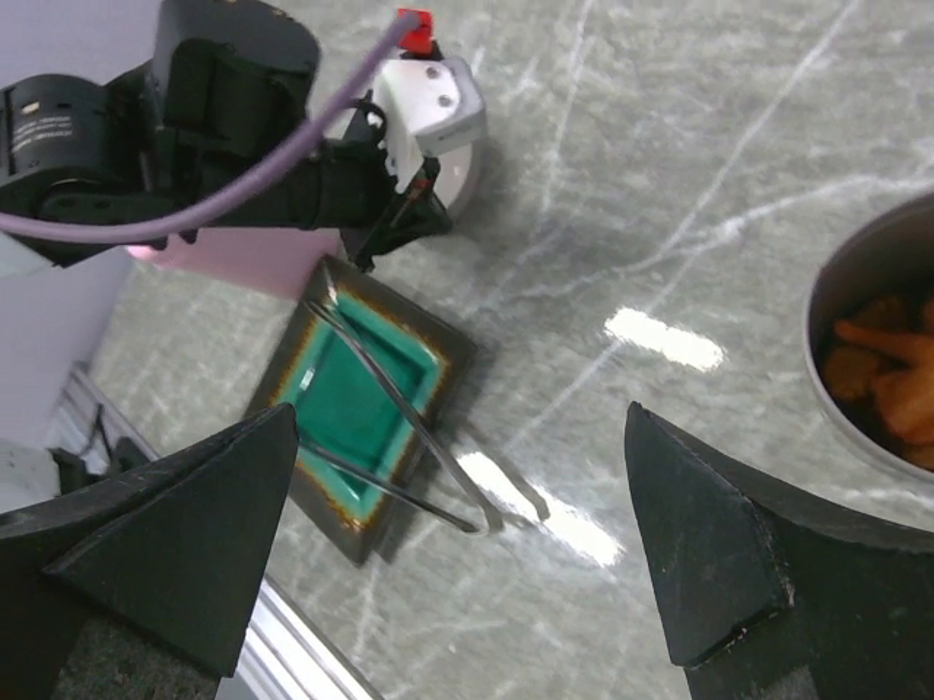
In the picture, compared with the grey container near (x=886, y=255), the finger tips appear lower.
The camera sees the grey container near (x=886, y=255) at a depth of 24.1 cm.
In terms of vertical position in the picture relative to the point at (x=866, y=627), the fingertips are further up.
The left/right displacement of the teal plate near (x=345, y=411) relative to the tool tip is 11.6 cm left.
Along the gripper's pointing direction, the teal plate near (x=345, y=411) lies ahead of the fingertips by 20.4 cm.
